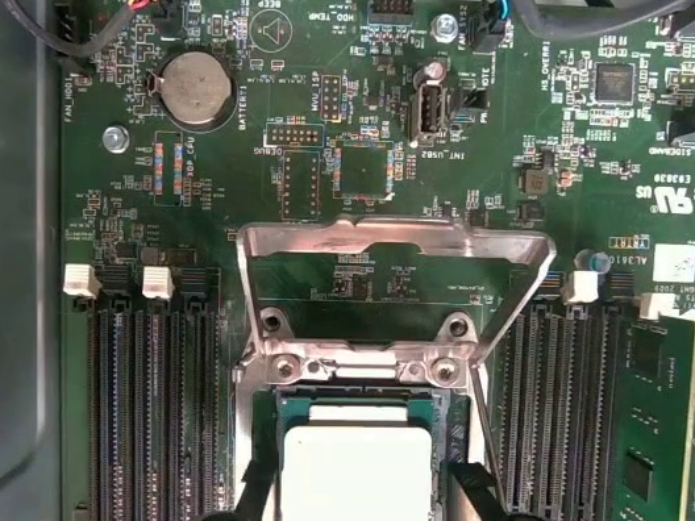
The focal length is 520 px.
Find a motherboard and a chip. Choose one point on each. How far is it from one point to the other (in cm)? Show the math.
Motherboard: pixel (236, 109), depth ≈ 15.5 cm
Chip: pixel (614, 76), depth ≈ 15.7 cm
Offset in the image plane ≈ 11.5 cm
Depth offset = 15.7 - 15.5 = 0.2 cm
Total distance = sqrt(offset in the image plane^2 + depth offset^2) = sqrt(11.5^2 + 0.2^2) = 11.5 cm
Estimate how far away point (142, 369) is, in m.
0.156
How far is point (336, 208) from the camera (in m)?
0.157
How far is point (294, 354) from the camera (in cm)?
15.3
